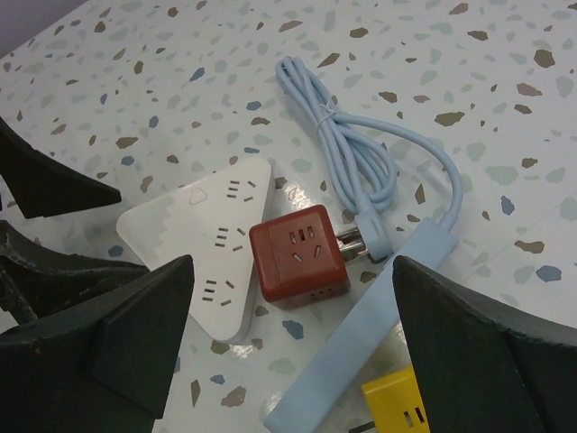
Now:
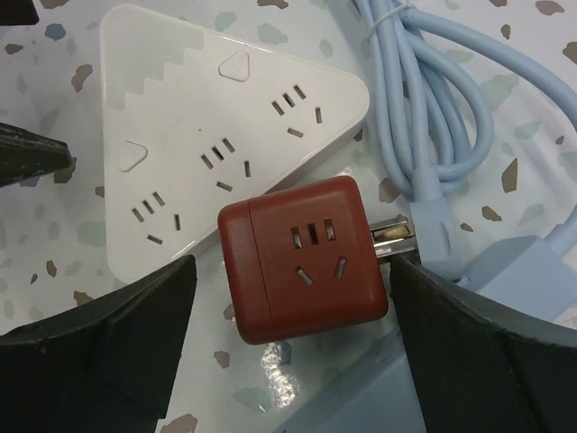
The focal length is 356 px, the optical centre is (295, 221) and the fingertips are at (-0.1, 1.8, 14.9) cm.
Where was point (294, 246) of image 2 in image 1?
[291, 242]
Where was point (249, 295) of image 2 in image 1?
[267, 271]
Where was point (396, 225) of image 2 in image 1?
[352, 232]
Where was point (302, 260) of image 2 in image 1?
[296, 249]
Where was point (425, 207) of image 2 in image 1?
[362, 215]
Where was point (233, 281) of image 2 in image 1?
[258, 266]
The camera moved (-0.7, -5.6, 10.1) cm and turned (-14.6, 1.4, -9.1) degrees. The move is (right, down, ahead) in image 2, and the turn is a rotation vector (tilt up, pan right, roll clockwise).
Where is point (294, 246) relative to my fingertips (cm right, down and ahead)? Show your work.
Match in image 1: (291, 242)
Lens distortion: small
Without the rotation = (291, 242) rotated by (14.6, -1.4, 9.1) degrees = (286, 149)
Parallax in y = 149 - 246 = -97 px
Pixels from centre = 149 - 221 = -72 px
Depth = (focal length · move down - pixels from centre · move ahead) / parallax = (356 · (-5.6) - (-72) · 10.1) / (-97) = (-1993.6 - (-727.2)) / (-97) = -1266.4 / (-97) = 13.1 cm
Right of the camera = (x - centre x) · depth / focal length = (294 - 295) · 13.1 / 356 = 0.0 cm
Down from the camera = (y - centre y) · depth / focal length = (246 - 221) · 13.1 / 356 = 0.9 cm
Offset = (right, down, depth) - fingertips = (0.0, 0.9, 13.1) - (-0.1, 1.8, 14.9) = (0.1, -0.9, -1.8) cm
Is that point where the fingertips would close? no
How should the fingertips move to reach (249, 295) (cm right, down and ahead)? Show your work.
Match in image 1: (267, 271)
Lens distortion: small
Without the rotation = (267, 271) rotated by (14.6, -1.4, 9.1) degrees = (258, 174)
Parallax in y = 174 - 295 = -121 px
Pixels from centre = 174 - 221 = -47 px
Depth = (focal length · move down - pixels from centre · move ahead) / parallax = (356 · (-5.6) - (-47) · 10.1) / (-121) = (-1993.6 - (-474.7)) / (-121) = -1518.9 / (-121) = 12.6 cm
Right of the camera = (x - centre x) · depth / focal length = (249 - 295) · 12.6 / 356 = -1.6 cm
Down from the camera = (y - centre y) · depth / focal length = (295 - 221) · 12.6 / 356 = 2.6 cm
Offset = (right, down, depth) - fingertips = (-1.6, 2.6, 12.6) - (-0.1, 1.8, 14.9) = (-1.5, 0.8, -2.3) cm
Is that point where the fingertips would close? maybe
